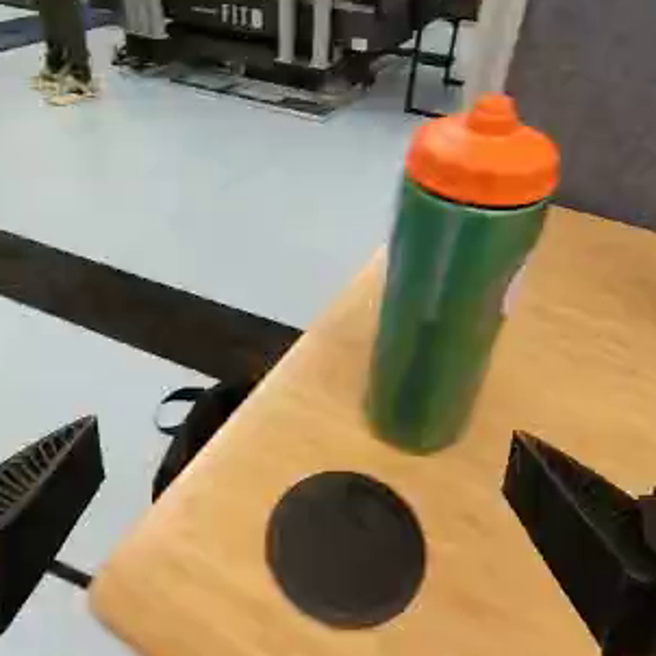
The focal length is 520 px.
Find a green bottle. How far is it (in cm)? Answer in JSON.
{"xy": [439, 283], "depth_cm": 25.4}
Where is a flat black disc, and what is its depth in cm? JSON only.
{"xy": [344, 548], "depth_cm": 29.0}
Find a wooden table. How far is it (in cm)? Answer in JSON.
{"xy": [628, 409], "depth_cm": 38.0}
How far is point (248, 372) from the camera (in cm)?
130.8
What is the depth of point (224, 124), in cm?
256.3
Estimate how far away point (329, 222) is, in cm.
187.7
